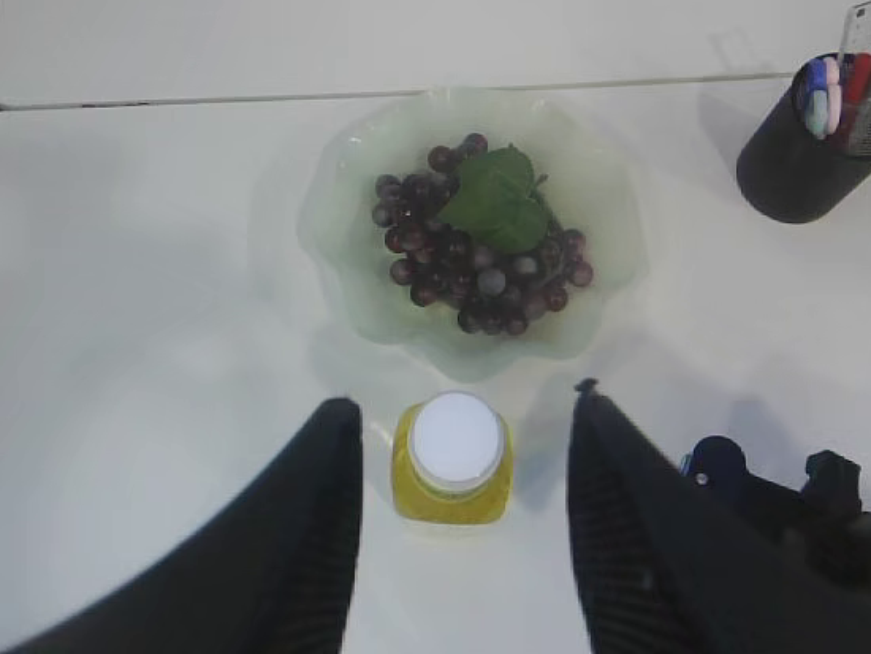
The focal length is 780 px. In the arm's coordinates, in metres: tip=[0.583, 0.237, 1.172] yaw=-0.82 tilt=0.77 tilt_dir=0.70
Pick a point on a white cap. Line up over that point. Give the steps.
White cap: at (453, 441)
Going straight down, the gripper lands at: (424, 553)
Gap right in the image ≈ 0.009 m
Gap up in the image ≈ 0.036 m
Image right, in the arm's axes = (cos(yaw), sin(yaw)) = (cos(-0.82), sin(-0.82)) = (0.682, -0.731)
Image up, in the arm's axes = (-sin(yaw), cos(yaw)) = (0.731, 0.682)
Move = gap right * image right + gap up * image up = 0.009 * (0.682, -0.731) + 0.036 * (0.731, 0.682) = (0.032, 0.018) m
New position = tip + move = (0.583, 0.237) + (0.032, 0.018) = (0.615, 0.255) m
Distance to move = sqrt(0.032^2 + 0.018^2) = 0.037 m
Lined up to begin with (within 0.02 m)? 0.037 >= 0.02, so no
